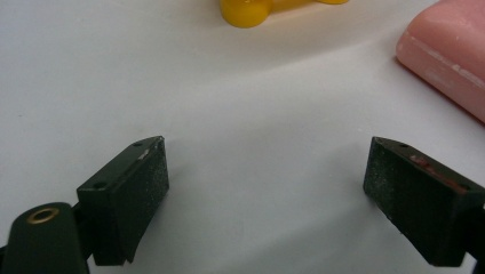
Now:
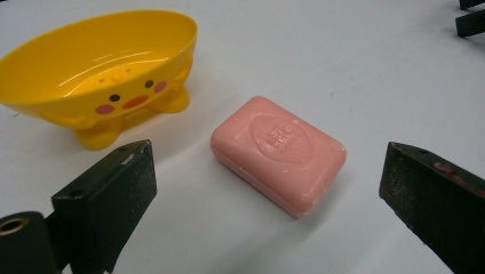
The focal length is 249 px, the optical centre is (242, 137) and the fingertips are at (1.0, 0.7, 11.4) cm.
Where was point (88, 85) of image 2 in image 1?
out of view
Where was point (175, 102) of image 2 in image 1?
out of view
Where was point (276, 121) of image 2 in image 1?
out of view
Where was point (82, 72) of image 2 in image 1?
out of view
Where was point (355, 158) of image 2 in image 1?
out of view
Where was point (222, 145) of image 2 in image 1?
[435, 30]
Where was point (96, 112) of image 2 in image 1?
out of view
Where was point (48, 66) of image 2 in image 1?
out of view
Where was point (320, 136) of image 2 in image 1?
out of view
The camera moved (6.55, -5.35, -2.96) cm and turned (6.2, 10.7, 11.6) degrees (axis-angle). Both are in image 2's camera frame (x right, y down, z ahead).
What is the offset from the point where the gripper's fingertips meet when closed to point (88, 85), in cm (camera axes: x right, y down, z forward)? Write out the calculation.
Same point in image 1: out of view, so can't triangulate
Depth by eye ≈ 17.9 cm
Right of the camera = (x - centre x) * depth / focal length = (88 - 242) * 17.9 / 249 = -11.1 cm
Down from the camera = (y - centre y) * depth / focal length = (85 - 137) * 17.9 / 249 = -3.7 cm
Offset = (right, down, depth) - fingertips = (-11.1, -3.7, 17.9) - (1.0, 0.7, 11.4) = (-12.1, -4.4, 6.5) cm
Would closing now pinch that exact spot? no
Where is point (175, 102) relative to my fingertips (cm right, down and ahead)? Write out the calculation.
Same point in image 1: out of view, so can't triangulate
Depth by eye ≈ 19.5 cm
Right of the camera = (x - centre x) * depth / focal length = (175 - 242) * 19.5 / 249 = -5.2 cm
Down from the camera = (y - centre y) * depth / focal length = (102 - 137) * 19.5 / 249 = -2.7 cm
Offset = (right, down, depth) - fingertips = (-5.2, -2.7, 19.5) - (1.0, 0.7, 11.4) = (-6.2, -3.4, 8.1) cm
Would closing now pinch that exact spot? no
